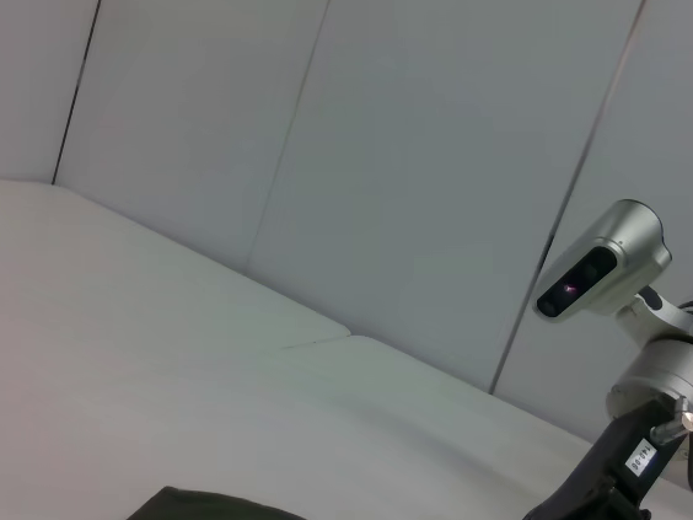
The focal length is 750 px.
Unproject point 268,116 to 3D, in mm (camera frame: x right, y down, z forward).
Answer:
(-109, -201, 1040)

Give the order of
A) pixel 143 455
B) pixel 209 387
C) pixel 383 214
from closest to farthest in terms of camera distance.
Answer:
pixel 143 455 < pixel 209 387 < pixel 383 214

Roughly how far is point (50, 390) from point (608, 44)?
2.216ft

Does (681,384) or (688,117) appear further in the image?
(688,117)

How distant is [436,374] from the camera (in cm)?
90.4

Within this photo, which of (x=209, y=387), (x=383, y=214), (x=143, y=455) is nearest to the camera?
(x=143, y=455)

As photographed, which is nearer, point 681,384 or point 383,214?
point 681,384

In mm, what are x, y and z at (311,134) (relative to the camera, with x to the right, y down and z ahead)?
(-47, -170, 1012)

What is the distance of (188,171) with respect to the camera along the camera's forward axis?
1.103m

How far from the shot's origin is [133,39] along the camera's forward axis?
113.2 cm

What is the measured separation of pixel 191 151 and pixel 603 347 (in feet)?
2.063

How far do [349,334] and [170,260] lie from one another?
266 mm

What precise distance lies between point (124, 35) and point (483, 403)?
2.495 feet

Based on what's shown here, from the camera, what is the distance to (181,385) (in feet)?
2.024

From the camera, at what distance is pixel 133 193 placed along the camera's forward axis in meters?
1.148

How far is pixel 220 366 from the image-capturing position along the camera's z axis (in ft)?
2.257

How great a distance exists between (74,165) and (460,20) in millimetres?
651

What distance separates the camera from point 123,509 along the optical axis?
427 mm

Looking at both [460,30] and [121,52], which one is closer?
[460,30]

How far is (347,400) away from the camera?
0.713m

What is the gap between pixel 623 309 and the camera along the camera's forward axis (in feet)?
1.819

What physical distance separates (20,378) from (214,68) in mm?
649

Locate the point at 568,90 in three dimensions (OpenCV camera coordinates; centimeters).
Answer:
(25.1, -19.3, 86.3)
